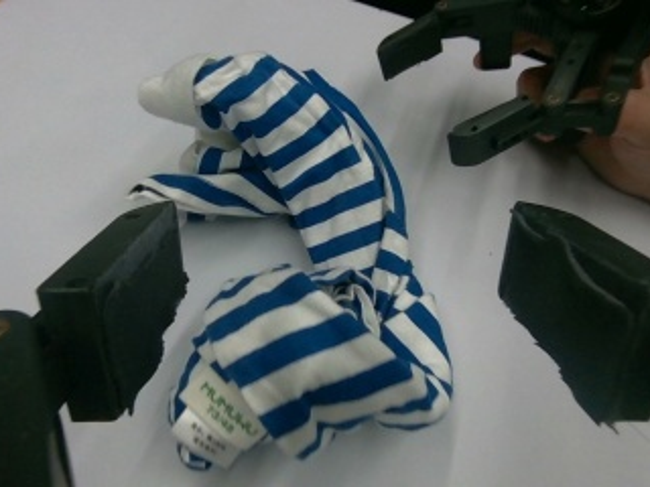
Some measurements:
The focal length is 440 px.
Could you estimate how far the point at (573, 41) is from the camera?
21.5 cm.

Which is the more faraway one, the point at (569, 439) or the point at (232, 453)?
The point at (569, 439).

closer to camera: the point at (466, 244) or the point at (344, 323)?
The point at (344, 323).

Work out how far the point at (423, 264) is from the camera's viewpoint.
24.4 cm.

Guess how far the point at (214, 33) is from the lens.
33.7 cm.

